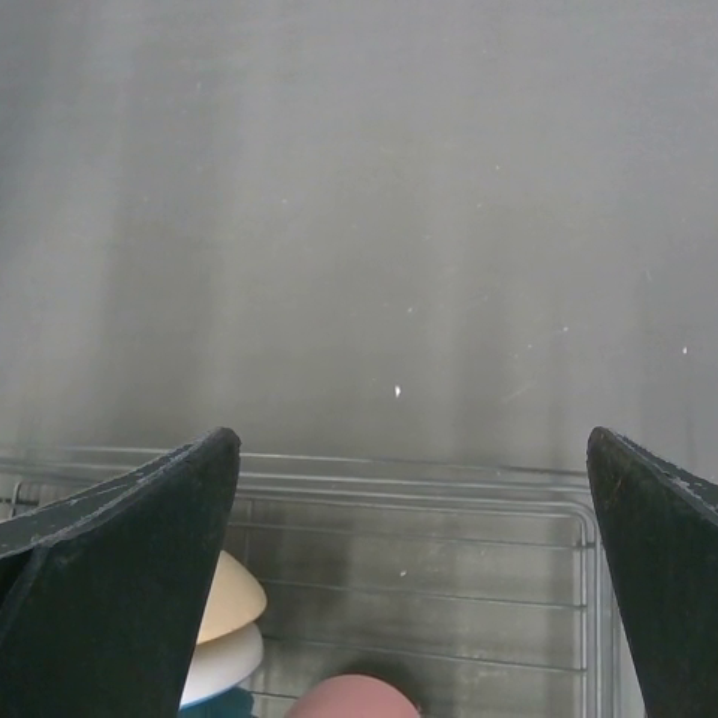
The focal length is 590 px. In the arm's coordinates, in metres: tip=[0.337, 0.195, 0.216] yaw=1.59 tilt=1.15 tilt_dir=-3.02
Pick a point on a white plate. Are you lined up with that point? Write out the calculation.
White plate: at (228, 658)
Spot straight below the gripper: (490, 487)
Offset right in the picture ≈ -0.097 m
Offset up in the picture ≈ -0.073 m
Picture right, in the arm's axes = (cos(yaw), sin(yaw)) = (cos(1.59), sin(1.59)) = (-0.019, 1.000)
Picture up, in the arm's axes = (-sin(yaw), cos(yaw)) = (-1.000, -0.019)
Move = offset right × picture right + offset up × picture up = -0.097 × (-0.019, 1.000) + (-0.073) × (-1.000, -0.019) = (0.075, -0.096) m
Goal = tip + move = (0.337, 0.195) + (0.075, -0.096) = (0.412, 0.099) m
Distance to move = √(0.075² + (-0.096)²) = 0.122 m
Lined up (within 0.02 m)? 0.122 ≥ 0.02, so no
